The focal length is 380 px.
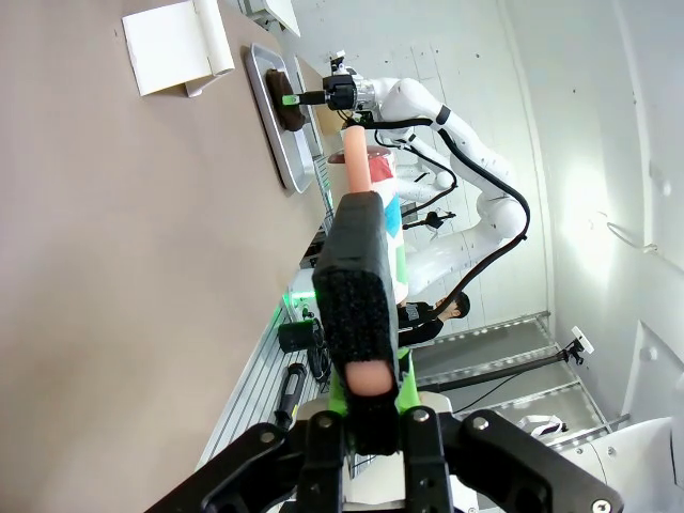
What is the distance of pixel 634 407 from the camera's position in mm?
2494

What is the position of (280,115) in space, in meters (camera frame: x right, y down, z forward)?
(-0.167, -0.387, 0.865)

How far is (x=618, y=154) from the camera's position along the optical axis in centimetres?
214.7

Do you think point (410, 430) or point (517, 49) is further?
point (517, 49)

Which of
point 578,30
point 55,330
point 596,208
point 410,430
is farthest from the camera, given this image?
point 596,208

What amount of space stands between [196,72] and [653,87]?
239.6cm

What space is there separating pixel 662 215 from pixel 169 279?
2606 mm

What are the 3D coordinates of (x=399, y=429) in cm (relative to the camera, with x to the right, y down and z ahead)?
(1.5, 4.5, 10.8)

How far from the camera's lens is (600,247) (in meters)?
2.769

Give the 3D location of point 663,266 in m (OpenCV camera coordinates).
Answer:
(2.027, -0.065, 1.918)

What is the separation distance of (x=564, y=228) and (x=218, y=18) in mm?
3821

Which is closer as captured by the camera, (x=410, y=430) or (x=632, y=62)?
(x=410, y=430)

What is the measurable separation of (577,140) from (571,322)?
1.980 m

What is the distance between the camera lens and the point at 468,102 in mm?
3534

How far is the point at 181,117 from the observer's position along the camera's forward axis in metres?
0.433

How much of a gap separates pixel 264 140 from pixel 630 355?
10.302ft

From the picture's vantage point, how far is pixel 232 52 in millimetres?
652

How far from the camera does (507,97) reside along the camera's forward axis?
135.62 inches

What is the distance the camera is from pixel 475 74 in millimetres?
3408

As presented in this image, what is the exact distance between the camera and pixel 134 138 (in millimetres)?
331

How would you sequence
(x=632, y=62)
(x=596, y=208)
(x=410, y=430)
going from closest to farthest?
(x=410, y=430) < (x=632, y=62) < (x=596, y=208)

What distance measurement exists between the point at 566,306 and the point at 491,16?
10.412 feet
